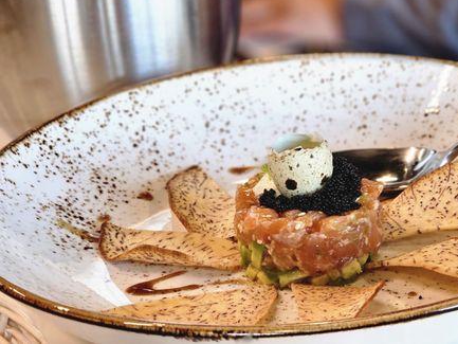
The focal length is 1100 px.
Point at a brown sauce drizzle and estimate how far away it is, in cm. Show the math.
Location: (152, 283)
Edges: (126, 290), (201, 285)
Apparent size = sqrt((201 - 126)**2 + (290 - 285)**2) = 75 px
Physical size ~ 3.1 cm
Depth = focal length * physical size / apparent size = 1100 * 3.1 / 75 = 45.5 cm
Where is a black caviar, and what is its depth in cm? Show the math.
Location: (325, 196)
Edges: (260, 204), (361, 182)
Apparent size = sqrt((361 - 260)**2 + (204 - 182)**2) = 103 px
Physical size ~ 4.2 cm
Depth = focal length * physical size / apparent size = 1100 * 4.2 / 103 = 44.9 cm
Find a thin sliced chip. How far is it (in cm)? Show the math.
Location: (207, 308)
Edges: (104, 312), (273, 302)
Apparent size = sqrt((273 - 104)**2 + (312 - 302)**2) = 169 px
Physical size ~ 6.2 cm
Depth = focal length * physical size / apparent size = 1100 * 6.2 / 169 = 40.4 cm
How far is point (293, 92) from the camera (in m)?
0.551
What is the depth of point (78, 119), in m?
0.504
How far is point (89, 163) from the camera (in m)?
0.504
